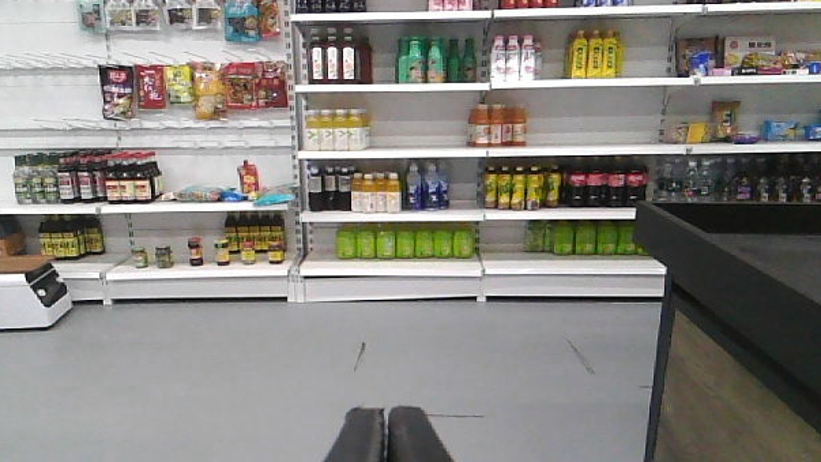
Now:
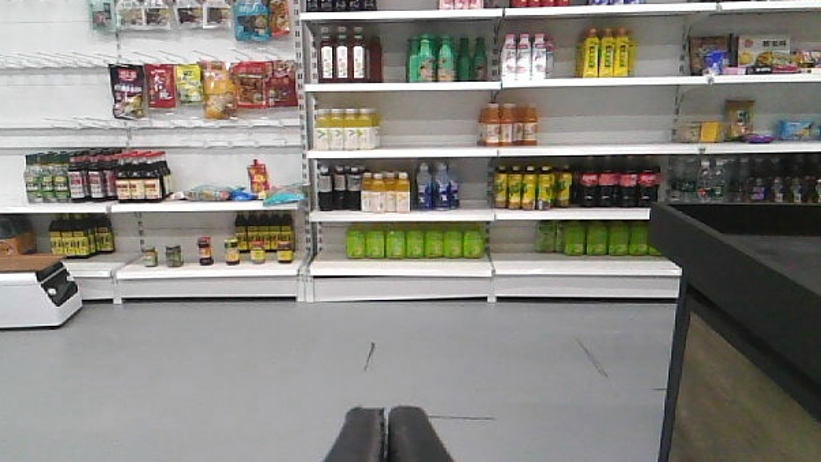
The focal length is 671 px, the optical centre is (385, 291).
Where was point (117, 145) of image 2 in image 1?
[107, 146]
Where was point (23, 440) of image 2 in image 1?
[14, 441]
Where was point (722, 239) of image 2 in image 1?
[704, 237]
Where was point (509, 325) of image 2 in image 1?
[499, 324]
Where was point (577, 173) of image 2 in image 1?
[566, 174]
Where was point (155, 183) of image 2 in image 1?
[145, 184]
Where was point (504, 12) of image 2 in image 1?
[493, 14]
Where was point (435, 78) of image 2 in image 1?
[424, 79]
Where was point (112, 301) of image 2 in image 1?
[102, 302]
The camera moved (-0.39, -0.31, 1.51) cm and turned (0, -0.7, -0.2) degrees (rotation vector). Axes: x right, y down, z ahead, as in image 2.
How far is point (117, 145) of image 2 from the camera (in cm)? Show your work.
Match in image 1: (107, 146)
Lens distortion: small
Without the rotation = (107, 146) rotated by (0, 0.7, 0.2) degrees = (117, 146)
Shift in y = 146 - 145 = 1 px, too small to triangulate
Depth ≈ 346.6 cm
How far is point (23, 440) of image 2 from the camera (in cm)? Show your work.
Match in image 1: (14, 441)
Lens distortion: small
Without the rotation = (14, 441) rotated by (0, 0.7, 0.2) degrees = (24, 439)
Shift in x = 24 - 23 = 1 px, too small to triangulate
Depth ≈ 202.8 cm
